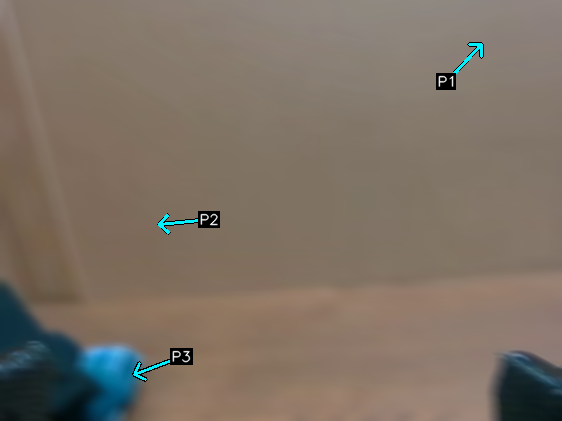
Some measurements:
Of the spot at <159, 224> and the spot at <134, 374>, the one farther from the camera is the spot at <159, 224>.
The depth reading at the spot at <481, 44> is 54.6 centimeters.
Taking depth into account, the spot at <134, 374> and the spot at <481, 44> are 52.4 centimeters apart.
